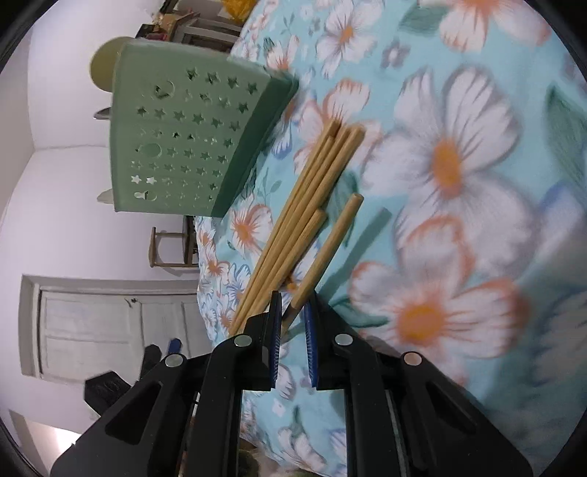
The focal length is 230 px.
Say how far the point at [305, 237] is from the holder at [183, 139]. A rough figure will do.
14 centimeters.
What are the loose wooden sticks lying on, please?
A light blue floral tablecloth
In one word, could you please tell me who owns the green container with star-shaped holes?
Unknown
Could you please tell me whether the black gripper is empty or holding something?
The gripper is holding a thin wooden stick.
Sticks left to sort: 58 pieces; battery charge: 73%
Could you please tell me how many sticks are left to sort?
There are 58 pieces left to sort.
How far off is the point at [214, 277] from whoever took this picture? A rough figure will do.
28 centimeters.
